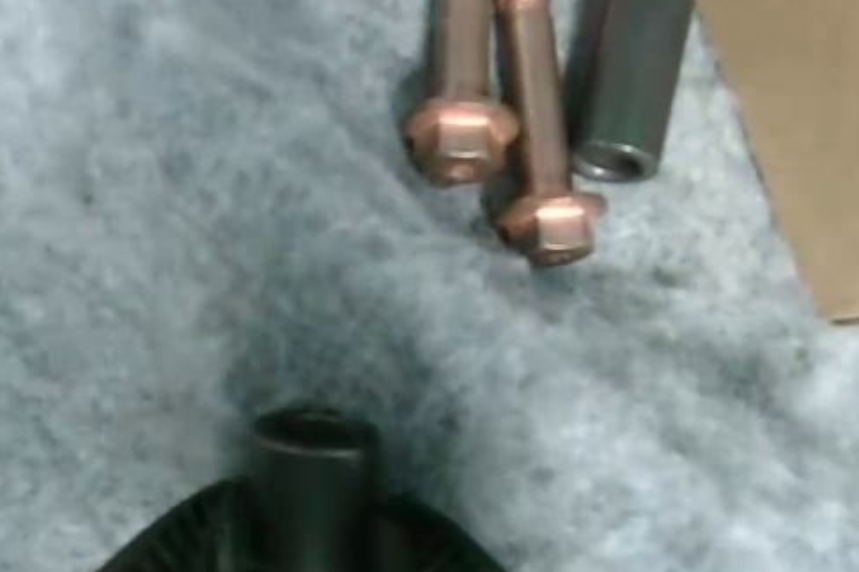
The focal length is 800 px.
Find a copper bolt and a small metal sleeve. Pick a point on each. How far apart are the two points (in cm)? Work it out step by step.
Copper bolt: at (463, 130), depth ~ 14.2 cm
Small metal sleeve: at (627, 94), depth ~ 14.7 cm
Difference across the image ~ 3.2 cm
Depth difference = 14.7 - 14.2 = 0.5 cm
Straight-line distance = sqrt(difference across the image**2 + depth difference**2) = sqrt(3.2**2 + 0.5**2) = 3.2 cm
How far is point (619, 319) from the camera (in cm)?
16.0
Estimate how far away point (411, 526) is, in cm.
11.4
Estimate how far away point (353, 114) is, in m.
0.152
